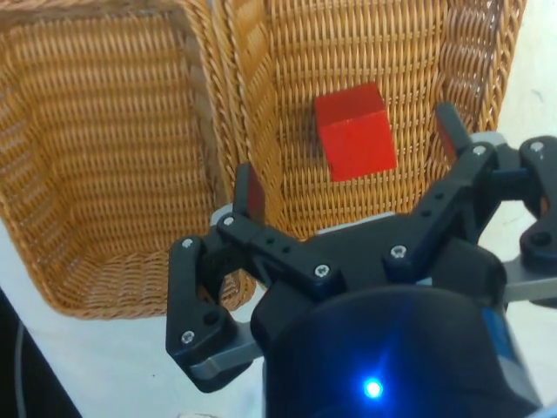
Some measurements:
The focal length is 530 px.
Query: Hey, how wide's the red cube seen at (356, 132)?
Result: approx. 5.0 centimeters
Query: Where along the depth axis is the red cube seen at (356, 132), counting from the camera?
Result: approx. 38.3 centimeters
